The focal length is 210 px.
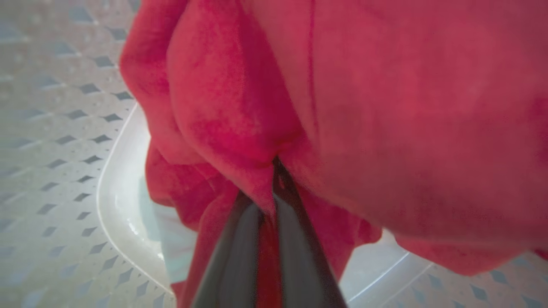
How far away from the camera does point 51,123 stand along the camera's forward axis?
8.5 cm

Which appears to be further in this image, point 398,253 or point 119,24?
point 398,253

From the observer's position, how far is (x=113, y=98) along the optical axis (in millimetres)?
105

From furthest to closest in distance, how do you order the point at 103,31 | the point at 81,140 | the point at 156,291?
the point at 156,291 > the point at 81,140 > the point at 103,31

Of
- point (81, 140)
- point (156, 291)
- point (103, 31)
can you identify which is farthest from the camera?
point (156, 291)

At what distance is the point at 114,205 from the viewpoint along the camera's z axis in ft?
0.427

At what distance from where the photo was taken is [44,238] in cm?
9.7

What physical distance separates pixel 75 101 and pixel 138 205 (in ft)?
0.247

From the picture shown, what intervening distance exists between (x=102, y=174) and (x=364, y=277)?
0.182 metres

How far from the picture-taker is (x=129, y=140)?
4.89 inches

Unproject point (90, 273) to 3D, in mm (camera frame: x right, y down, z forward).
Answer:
(-100, 69, 108)

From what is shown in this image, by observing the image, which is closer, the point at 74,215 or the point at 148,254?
the point at 74,215

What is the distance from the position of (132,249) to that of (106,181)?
0.046 metres

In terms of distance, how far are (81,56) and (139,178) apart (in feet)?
0.258

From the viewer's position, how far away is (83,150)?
0.108m

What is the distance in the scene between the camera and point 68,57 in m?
0.075

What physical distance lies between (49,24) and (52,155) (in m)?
0.062

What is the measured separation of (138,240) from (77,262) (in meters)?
0.033

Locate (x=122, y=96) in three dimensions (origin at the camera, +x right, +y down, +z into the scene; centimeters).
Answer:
(-8.1, -2.7, 10.9)

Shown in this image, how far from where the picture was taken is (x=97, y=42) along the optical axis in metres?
0.081

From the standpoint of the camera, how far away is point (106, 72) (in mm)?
93

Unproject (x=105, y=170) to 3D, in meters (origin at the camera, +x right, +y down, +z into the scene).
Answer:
(-0.103, 0.015, 0.124)

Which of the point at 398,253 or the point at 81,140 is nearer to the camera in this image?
the point at 81,140
